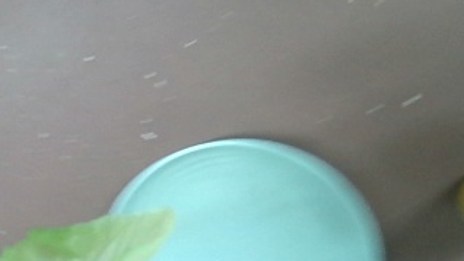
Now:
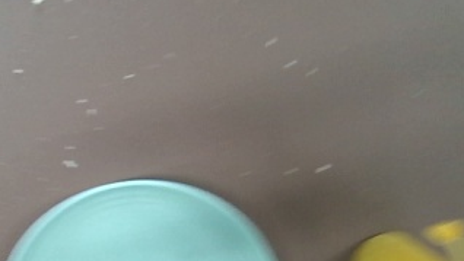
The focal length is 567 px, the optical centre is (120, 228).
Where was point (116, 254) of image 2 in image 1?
[203, 215]
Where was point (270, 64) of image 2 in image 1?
[333, 2]
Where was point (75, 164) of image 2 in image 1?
[153, 135]
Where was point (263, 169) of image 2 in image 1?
[342, 112]
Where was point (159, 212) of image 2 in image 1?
[238, 170]
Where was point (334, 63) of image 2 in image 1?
out of view
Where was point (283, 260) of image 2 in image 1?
[380, 203]
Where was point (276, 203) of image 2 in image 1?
[362, 145]
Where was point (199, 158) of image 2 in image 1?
[272, 111]
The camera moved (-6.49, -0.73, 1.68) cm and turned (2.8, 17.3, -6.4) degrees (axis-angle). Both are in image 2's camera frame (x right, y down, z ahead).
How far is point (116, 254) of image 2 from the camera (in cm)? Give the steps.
Same point in image 1: (203, 215)
Lens distortion: small
Without the rotation = (203, 215) rotated by (-2.8, -17.3, 6.4) degrees = (30, 243)
Disparity in x = 30 - 116 = -86 px
Pixels from centre = 30 - 120 = -90 px
Depth = (focal length × move right - pixels from centre × move ahead) / disparity = (567 × (-6.49) - (-90) × 1.68) / (-86) = (-3679.83 - (-151.2)) / (-86) = -3528.63 / (-86) = 41.0 cm
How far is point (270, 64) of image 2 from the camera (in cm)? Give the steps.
Same point in image 1: (333, 2)
Lens distortion: small
Without the rotation = (333, 2) rotated by (-2.8, -17.3, 6.4) degrees = (171, 61)
Disparity in x = 171 - 270 = -99 px
Pixels from centre = 171 - 120 = 51 px
Depth = (focal length × move right - pixels from centre × move ahead) / disparity = (567 × (-6.49) - 51 × 1.68) / (-99) = (-3679.83 - 85.68) / (-99) = -3765.51 / (-99) = 38.0 cm
